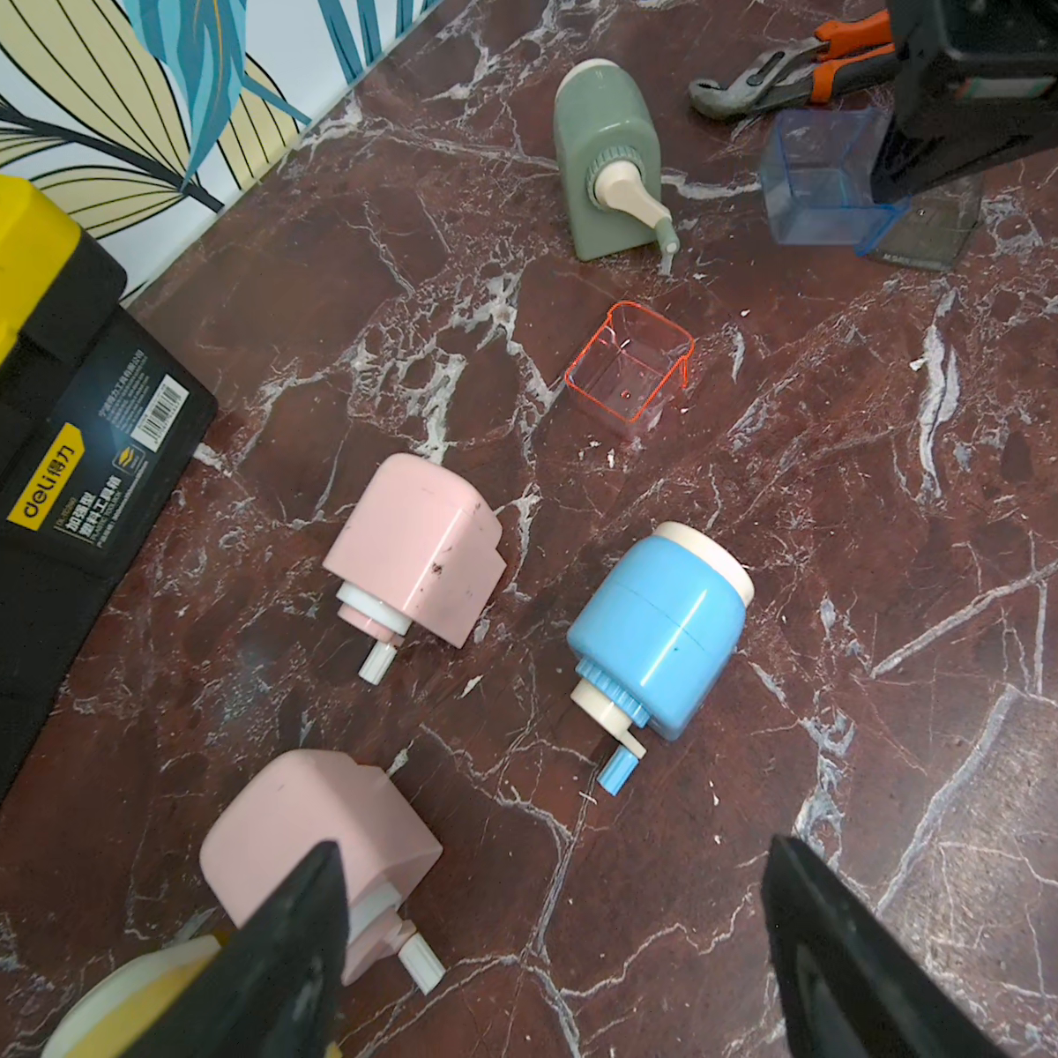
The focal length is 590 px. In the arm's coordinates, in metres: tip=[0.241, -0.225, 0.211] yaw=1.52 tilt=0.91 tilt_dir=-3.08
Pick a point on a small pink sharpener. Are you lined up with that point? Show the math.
Small pink sharpener: at (312, 799)
Where the gripper would land, going straight down: (617, 830)
Offset right in the picture ≈ -0.114 m
Offset up in the picture ≈ 0.011 m
Picture right, in the arm's axes = (cos(yaw), sin(yaw)) = (cos(1.52), sin(1.52)) = (0.051, 0.999)
Picture up, in the arm's axes = (-sin(yaw), cos(yaw)) = (-0.999, 0.051)
Move = offset right × picture right + offset up × picture up = -0.114 × (0.051, 0.999) + 0.011 × (-0.999, 0.051) = (-0.017, -0.113) m
New position = tip + move = (0.241, -0.225) + (-0.017, -0.113) = (0.224, -0.338) m
Length of the move = √((-0.017)² + (-0.113)²) = 0.114 m
Lined up (within 0.02 m)? 0.114 ≥ 0.02, so no
